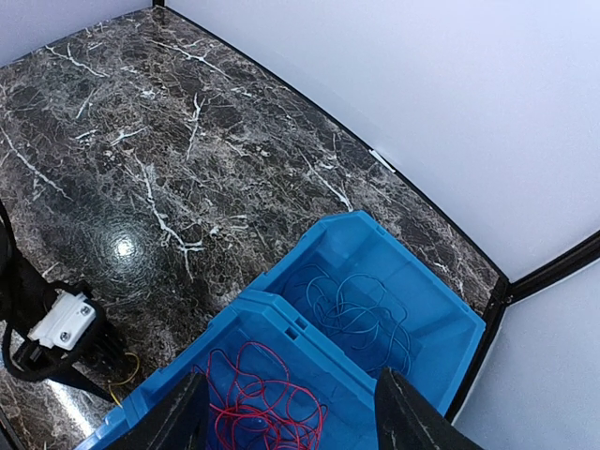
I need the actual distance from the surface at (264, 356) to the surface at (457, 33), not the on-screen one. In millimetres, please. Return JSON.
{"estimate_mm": 515}
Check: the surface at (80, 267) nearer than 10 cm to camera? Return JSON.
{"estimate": false}
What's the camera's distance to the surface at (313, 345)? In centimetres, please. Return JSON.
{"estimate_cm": 26.6}
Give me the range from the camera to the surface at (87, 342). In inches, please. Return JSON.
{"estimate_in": 7.0}
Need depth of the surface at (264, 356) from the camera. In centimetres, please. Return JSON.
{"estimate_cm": 35.0}
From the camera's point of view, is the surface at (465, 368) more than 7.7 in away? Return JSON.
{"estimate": true}
